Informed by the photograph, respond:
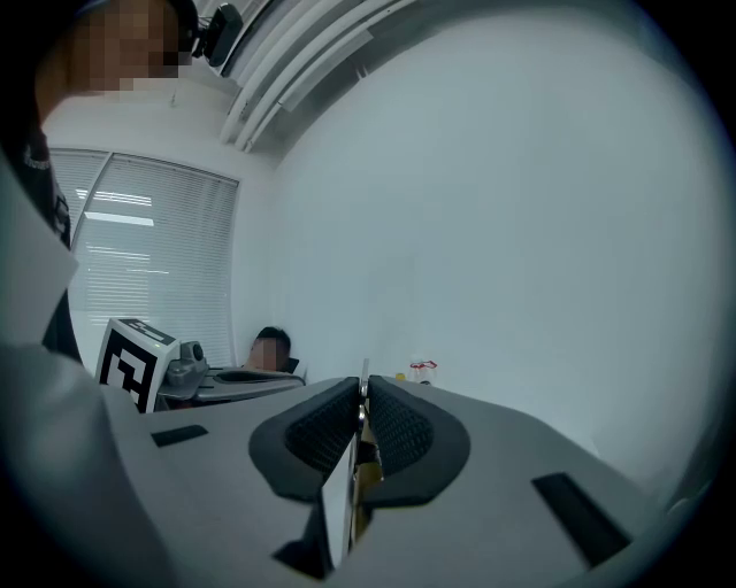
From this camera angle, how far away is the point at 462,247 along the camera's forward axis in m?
0.354

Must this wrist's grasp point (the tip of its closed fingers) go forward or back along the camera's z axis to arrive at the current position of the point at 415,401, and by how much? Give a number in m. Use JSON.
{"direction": "back", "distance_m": 0.029}

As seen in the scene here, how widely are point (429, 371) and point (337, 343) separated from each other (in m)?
0.349

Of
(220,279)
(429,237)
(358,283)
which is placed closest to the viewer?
(429,237)

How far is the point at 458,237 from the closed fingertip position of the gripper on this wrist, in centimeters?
36.9

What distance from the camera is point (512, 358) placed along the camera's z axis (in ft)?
0.998

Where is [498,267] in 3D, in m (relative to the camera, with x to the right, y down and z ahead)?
(0.274, -0.052, 0.311)

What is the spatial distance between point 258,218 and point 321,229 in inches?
28.18

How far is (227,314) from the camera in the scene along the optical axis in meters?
0.930

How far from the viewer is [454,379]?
385mm

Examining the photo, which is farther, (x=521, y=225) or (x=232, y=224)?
(x=232, y=224)

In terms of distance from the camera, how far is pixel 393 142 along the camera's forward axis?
0.400 m

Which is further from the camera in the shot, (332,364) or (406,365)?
(332,364)

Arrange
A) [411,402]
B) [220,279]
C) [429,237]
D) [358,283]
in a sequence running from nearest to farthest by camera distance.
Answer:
[411,402], [429,237], [358,283], [220,279]

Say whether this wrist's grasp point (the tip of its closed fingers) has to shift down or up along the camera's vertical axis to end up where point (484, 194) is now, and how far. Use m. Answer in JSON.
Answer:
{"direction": "up", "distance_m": 0.251}

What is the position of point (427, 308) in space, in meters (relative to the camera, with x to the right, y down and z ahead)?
(0.154, 0.042, 0.432)

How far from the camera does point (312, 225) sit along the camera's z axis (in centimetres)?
73.6

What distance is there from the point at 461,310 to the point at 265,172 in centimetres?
154.7

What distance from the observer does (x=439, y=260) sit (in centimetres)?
40.0

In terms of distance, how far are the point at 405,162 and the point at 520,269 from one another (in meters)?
0.375

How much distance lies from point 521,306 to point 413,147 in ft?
1.501

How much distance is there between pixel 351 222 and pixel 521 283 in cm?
51.7

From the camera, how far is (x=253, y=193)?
1.025 meters

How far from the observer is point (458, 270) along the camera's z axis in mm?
374

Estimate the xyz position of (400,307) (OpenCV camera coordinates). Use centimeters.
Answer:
(9.4, 4.3, 48.0)

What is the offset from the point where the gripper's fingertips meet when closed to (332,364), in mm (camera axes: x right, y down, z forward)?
(-128, 235, 545)

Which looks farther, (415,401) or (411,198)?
(411,198)
